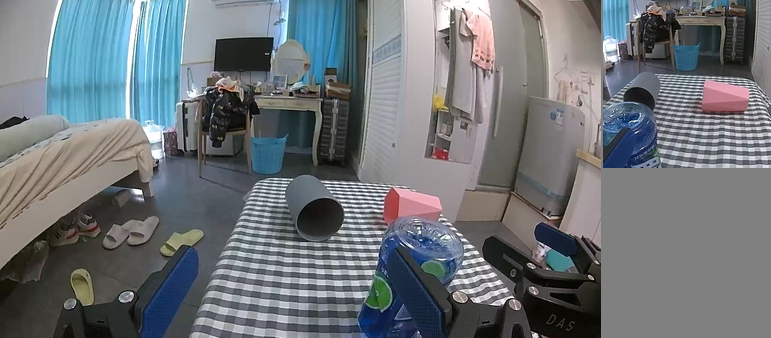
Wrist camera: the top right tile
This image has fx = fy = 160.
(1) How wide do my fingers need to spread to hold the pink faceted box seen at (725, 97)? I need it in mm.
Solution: 63 mm.
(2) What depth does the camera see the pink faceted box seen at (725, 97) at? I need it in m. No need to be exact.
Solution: 0.33 m.
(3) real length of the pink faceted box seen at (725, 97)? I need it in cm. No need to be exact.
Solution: 10 cm.
